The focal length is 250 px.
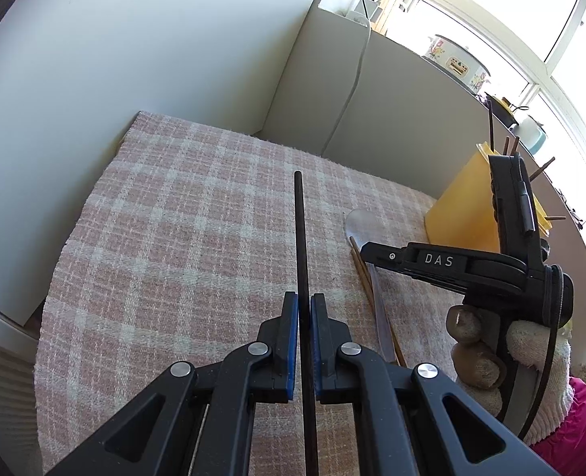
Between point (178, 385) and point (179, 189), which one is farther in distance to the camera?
point (179, 189)

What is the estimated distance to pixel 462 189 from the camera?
9.40 inches

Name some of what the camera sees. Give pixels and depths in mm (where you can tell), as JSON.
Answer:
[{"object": "thin black chopstick", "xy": [300, 233]}, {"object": "checked cloth", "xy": [181, 225], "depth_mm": 182}, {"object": "cup", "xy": [462, 213], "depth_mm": 235}, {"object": "cable", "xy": [355, 84]}]

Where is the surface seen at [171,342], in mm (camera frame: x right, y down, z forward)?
(-76, 65, 132)

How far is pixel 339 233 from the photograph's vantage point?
237 millimetres

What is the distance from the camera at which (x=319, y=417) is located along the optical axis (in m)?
0.13

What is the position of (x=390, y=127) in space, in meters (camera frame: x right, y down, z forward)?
(0.181, -0.207, 0.406)

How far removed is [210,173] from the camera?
8.78 inches

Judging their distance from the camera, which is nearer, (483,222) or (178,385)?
(178,385)

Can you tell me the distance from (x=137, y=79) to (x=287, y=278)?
0.25 meters

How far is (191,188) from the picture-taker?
206 mm

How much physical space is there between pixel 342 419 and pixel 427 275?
11.4 cm

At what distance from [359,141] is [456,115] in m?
0.20

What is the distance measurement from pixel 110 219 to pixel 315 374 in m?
0.19

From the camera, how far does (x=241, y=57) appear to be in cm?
30.0

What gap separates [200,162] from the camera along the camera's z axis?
22.6cm

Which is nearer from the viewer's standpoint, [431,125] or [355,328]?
[355,328]

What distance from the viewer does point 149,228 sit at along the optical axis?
17.0 centimetres
